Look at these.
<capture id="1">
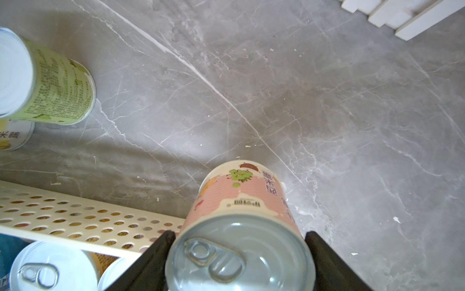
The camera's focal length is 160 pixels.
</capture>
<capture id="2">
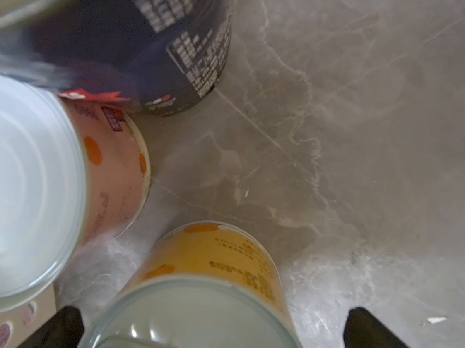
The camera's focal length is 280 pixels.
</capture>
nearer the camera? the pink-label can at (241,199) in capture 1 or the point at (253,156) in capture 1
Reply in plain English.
Looking at the pink-label can at (241,199) in capture 1 and the point at (253,156) in capture 1, what sits nearer the lens is the pink-label can at (241,199) in capture 1.

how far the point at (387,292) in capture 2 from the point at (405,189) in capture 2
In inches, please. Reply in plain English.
Measured point to point, the point at (387,292) in capture 2 and the point at (405,189) in capture 2 are 1.9 inches apart.

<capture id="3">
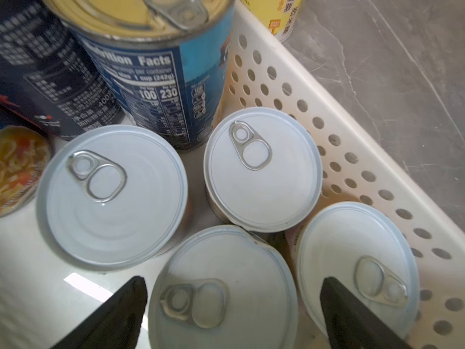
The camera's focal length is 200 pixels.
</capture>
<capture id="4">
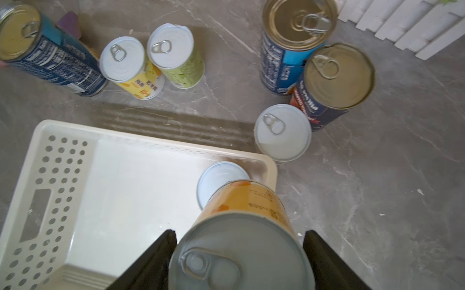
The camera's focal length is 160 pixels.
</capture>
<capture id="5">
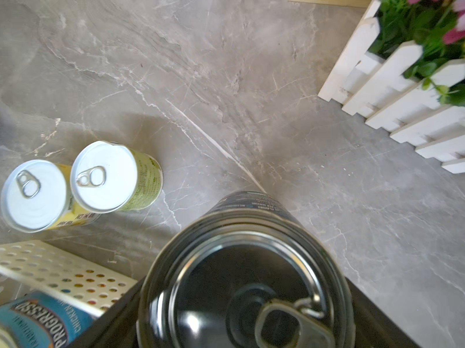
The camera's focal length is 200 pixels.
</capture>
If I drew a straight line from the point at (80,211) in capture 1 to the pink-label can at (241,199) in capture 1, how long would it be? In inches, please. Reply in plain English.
The real-world distance between the point at (80,211) in capture 1 and the pink-label can at (241,199) in capture 1 is approximately 7.6 inches.

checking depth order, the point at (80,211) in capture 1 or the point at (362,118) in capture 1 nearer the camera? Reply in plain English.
Comparing the point at (80,211) in capture 1 with the point at (362,118) in capture 1, the nearer to the camera is the point at (80,211) in capture 1.

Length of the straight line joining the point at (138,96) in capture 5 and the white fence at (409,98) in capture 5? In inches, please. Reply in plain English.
A straight line from the point at (138,96) in capture 5 to the white fence at (409,98) in capture 5 would be 13.3 inches long.

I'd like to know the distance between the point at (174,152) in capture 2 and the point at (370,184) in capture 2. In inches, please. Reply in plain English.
The estimated distance from the point at (370,184) in capture 2 to the point at (174,152) in capture 2 is 3.9 inches.

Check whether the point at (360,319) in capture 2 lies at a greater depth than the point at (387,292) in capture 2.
no

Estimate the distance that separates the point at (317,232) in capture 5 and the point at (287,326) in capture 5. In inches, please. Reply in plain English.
The distance of the point at (317,232) in capture 5 from the point at (287,326) in capture 5 is about 7.9 inches.

